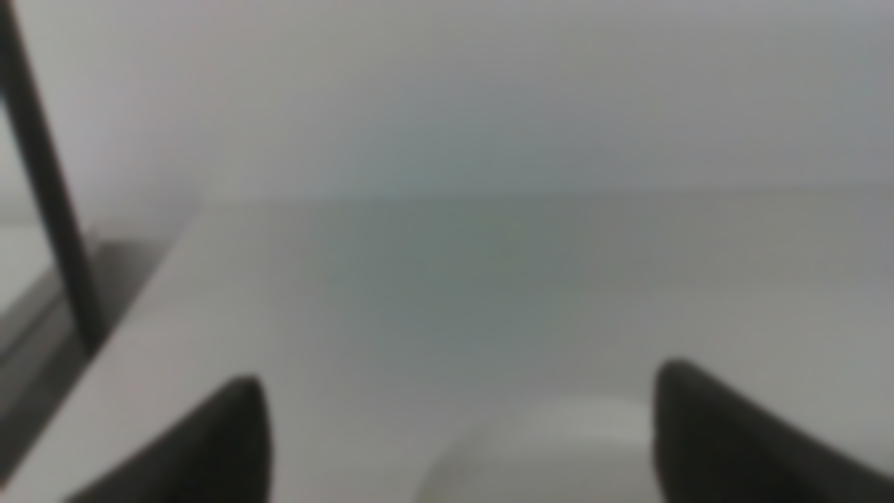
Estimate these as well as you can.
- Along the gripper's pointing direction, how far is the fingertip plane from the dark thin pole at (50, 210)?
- 30.2 centimetres
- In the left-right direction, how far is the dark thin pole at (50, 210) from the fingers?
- Left: 26.5 centimetres
